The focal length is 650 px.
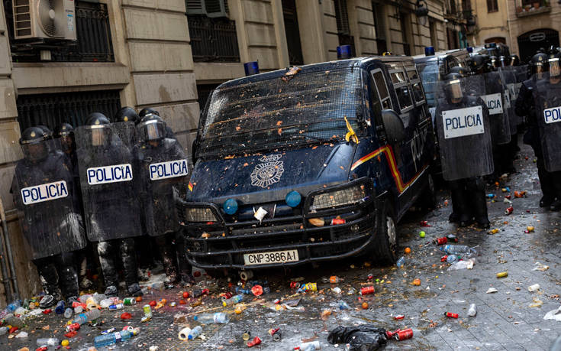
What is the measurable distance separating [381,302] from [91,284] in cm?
397

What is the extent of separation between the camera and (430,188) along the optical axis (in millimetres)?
9625

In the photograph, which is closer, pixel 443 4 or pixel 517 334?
pixel 517 334

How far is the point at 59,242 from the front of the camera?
23.9 feet

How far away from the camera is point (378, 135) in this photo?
22.9 feet

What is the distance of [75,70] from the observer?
30.8 ft

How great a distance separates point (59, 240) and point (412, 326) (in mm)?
4187

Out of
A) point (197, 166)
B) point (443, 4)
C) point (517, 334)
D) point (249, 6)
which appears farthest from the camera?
point (443, 4)

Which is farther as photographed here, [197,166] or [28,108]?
[28,108]

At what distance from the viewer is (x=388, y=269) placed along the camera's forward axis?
6.74m

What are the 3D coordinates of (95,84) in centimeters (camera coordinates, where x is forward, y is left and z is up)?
(979, 281, 138)

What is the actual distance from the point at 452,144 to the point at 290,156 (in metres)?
2.52

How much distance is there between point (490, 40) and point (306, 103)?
4986 centimetres

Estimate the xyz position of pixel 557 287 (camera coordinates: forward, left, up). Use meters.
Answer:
(5.43, -2.33, -0.94)

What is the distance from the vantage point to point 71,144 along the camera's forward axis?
8141 mm

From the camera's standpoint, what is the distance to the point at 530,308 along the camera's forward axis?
5.07 m

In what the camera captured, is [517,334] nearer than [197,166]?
Yes

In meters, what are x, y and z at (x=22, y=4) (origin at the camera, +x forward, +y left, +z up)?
(8.42, 3.36, 2.23)

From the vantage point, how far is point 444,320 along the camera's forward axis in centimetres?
508

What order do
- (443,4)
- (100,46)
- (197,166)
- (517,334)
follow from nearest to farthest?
(517,334), (197,166), (100,46), (443,4)

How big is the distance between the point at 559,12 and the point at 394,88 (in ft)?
146

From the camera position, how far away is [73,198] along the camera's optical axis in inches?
291

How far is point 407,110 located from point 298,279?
2.97 metres
